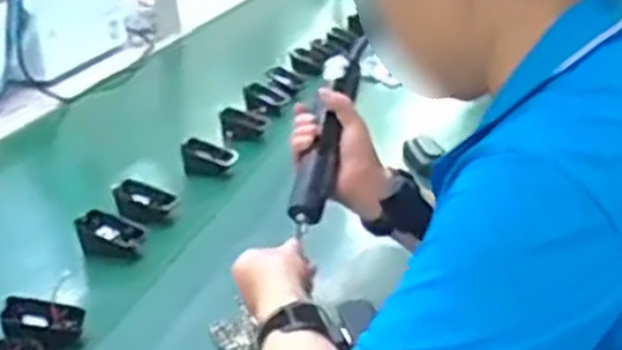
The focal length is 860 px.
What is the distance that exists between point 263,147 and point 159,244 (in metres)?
0.262

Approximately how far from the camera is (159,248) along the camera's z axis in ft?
3.373

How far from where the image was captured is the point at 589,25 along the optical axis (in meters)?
0.584

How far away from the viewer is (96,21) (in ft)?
5.686

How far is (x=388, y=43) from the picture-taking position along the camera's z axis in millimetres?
710

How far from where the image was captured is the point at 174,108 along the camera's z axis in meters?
1.980

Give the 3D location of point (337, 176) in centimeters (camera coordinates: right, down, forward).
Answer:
(2.7, 0.1, 86.3)

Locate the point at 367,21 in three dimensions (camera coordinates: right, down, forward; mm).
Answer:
(48, -125, 722)

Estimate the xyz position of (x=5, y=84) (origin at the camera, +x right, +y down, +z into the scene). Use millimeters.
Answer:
(-472, -136, 1477)

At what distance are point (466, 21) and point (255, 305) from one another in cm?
27.9

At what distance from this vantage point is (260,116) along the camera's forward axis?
1.353m

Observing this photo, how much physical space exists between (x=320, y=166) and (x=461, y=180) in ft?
1.059

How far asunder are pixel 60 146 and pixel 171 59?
484 mm

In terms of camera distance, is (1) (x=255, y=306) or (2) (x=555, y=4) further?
(1) (x=255, y=306)

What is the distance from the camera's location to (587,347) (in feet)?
1.644

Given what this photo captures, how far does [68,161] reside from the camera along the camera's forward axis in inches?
61.31

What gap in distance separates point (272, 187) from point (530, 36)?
1.787ft

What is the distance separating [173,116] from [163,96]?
0.154 feet

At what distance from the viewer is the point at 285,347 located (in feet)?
2.038
